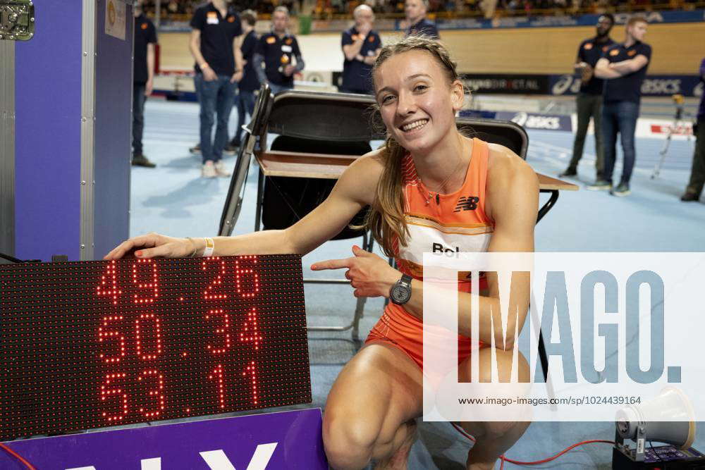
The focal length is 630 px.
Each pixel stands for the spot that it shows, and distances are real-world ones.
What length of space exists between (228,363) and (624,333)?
247cm

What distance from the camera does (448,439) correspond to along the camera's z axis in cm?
237

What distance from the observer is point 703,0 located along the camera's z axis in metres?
20.8

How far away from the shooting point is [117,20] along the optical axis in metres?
2.68

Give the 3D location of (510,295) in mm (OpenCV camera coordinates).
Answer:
(429, 165, 1717)

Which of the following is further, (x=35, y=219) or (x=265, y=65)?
(x=265, y=65)

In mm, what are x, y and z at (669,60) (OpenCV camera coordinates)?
(10425, -5728, 20812)

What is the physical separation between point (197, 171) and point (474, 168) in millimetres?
6424

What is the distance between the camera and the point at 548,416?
257 centimetres

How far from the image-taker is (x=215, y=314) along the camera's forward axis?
1506 millimetres

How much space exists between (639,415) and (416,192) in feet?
3.12

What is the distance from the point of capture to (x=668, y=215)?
21.8 ft

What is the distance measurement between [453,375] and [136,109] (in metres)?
6.46

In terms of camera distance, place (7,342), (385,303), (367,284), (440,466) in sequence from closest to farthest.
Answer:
1. (7,342)
2. (367,284)
3. (440,466)
4. (385,303)

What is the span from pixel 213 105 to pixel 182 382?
19.9 ft

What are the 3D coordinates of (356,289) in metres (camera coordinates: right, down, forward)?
(0.01, 0.15, 1.71)

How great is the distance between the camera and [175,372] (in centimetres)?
146

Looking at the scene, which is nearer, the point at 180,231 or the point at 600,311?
the point at 600,311

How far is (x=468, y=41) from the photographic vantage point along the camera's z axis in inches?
957

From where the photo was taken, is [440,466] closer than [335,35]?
Yes

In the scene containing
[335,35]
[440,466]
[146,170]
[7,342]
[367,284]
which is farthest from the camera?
[335,35]

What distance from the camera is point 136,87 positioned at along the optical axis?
293 inches

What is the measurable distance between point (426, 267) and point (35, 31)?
66.5 inches
